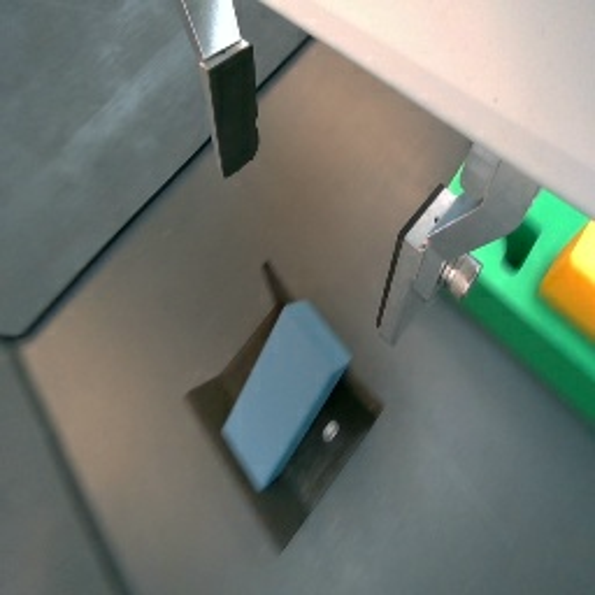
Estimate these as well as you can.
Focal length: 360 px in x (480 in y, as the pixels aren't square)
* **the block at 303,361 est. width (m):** 0.054
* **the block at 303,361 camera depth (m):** 0.248
